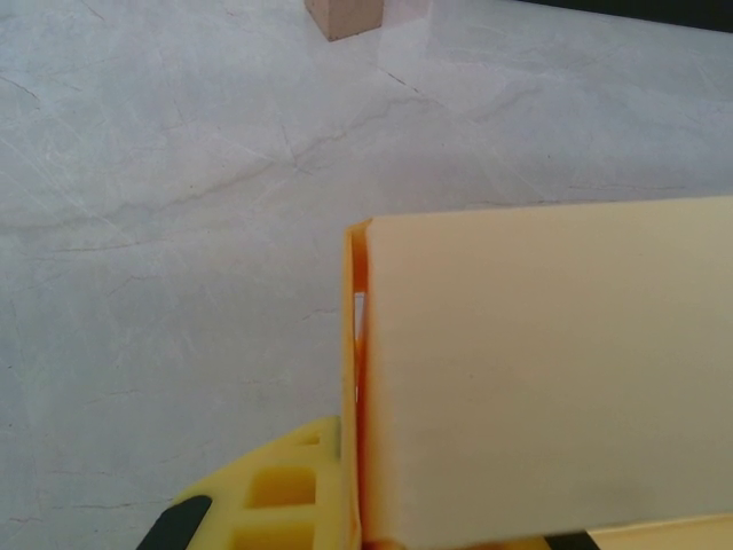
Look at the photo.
Verify: pixel <504, 131> has smaller depth from the camera than pixel <236, 413>. (Y/N)
=> N
How far is pixel <148, 64> from where the picture was taken (metres)?
=> 0.208 m
What distance is pixel <288, 175> from the camera at (metres)?
=> 0.188 m
From where this photo was taken, how far away is pixel <227, 366> (metres)?
=> 0.155 m
What's the distance to pixel <206, 164> from the camera position (metres)?
=> 0.188 m
How far is pixel <243, 188> from where the picture was taken (metres)?
=> 0.184 m
how far away is pixel <148, 64> from pixel <206, 164>
I need it in metres.
=> 0.065 m
